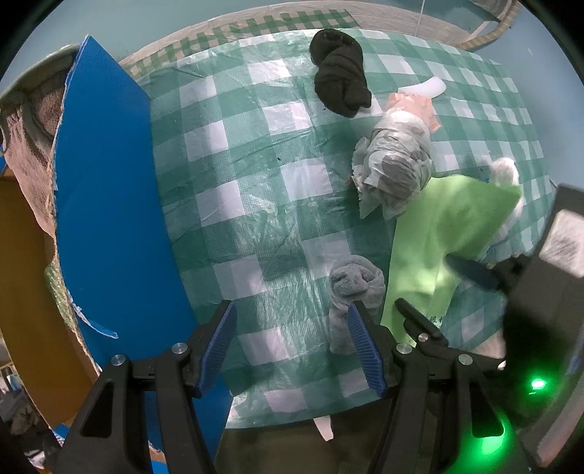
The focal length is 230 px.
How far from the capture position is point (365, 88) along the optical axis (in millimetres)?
132

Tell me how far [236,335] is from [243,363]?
2.8cm

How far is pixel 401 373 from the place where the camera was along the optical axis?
0.064 metres

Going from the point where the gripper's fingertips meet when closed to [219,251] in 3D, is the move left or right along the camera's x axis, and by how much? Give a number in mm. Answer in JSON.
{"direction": "left", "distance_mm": 54}

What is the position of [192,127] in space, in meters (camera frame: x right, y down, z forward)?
(-0.085, -0.102, 0.160)

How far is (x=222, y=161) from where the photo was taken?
0.531ft

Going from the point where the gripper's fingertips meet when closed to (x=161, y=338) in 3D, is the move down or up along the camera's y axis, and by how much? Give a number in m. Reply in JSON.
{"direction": "down", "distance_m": 0.020}

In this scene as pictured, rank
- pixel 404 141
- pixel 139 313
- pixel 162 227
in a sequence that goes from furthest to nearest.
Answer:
1. pixel 162 227
2. pixel 404 141
3. pixel 139 313

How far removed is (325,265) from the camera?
16.6 cm

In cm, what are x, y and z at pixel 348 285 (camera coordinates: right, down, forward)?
(3.5, 2.4, 13.1)

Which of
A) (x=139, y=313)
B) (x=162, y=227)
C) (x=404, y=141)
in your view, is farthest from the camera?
(x=162, y=227)

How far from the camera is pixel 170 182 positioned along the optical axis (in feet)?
0.529

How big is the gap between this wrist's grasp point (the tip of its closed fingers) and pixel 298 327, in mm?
48

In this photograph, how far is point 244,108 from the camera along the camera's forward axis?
16.0 centimetres

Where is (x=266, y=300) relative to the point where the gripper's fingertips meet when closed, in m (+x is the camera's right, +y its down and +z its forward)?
(-0.018, 0.007, 0.036)

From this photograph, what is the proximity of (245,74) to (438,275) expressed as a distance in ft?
0.815

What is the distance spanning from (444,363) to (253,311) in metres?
0.136

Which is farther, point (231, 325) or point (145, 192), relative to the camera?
point (145, 192)

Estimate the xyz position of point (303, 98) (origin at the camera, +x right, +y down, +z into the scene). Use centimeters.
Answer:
(1.1, -12.5, 16.1)

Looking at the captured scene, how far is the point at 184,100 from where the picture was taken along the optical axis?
0.158 m

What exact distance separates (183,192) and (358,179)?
0.134 m

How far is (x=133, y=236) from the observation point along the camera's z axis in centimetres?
11.2

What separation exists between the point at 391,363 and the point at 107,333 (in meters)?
0.112

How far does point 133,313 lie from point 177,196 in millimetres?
103

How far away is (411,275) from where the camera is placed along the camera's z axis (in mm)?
164

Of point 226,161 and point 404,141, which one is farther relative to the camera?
point 226,161

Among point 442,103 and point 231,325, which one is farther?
point 442,103
